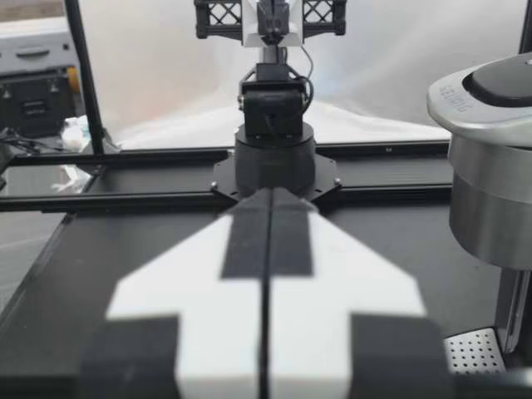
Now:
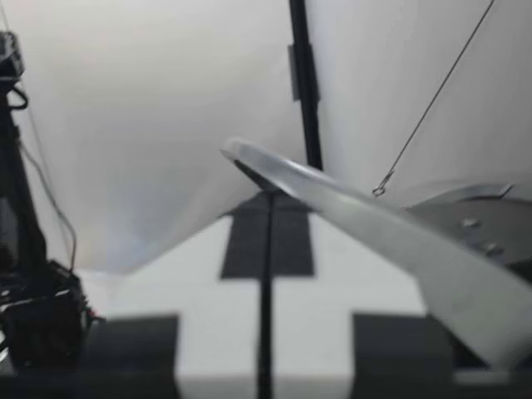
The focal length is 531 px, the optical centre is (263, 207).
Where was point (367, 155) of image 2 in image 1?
out of view
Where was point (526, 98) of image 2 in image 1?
out of view
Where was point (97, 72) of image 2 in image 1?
out of view
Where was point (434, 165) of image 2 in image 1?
out of view
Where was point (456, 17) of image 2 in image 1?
out of view
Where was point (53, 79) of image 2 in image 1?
out of view
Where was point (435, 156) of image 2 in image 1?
out of view
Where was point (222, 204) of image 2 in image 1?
[425, 51]
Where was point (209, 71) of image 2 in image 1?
out of view
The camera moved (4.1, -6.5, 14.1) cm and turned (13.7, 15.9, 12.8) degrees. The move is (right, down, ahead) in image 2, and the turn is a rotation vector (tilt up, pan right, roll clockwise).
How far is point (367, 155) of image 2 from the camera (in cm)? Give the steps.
Same point in image 1: out of view, so can't triangulate
Estimated depth: about 69.5 cm
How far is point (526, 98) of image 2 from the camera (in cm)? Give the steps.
Same point in image 1: out of view, so can't triangulate
Estimated depth: about 43.1 cm
